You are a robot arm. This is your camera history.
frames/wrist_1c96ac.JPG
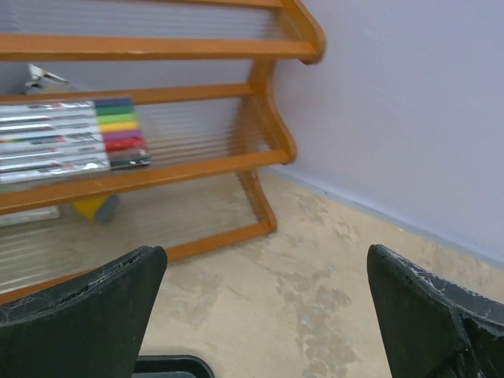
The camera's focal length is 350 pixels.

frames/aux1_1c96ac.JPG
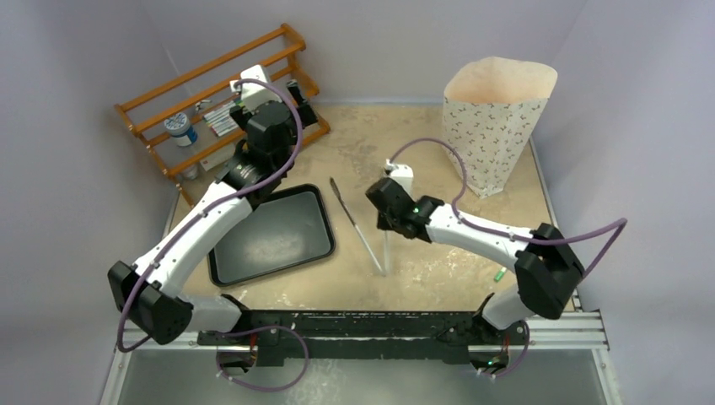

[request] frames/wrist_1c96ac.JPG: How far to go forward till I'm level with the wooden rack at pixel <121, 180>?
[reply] 17.1 centimeters
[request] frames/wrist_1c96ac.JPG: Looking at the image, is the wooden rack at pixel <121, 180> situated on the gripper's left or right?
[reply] left
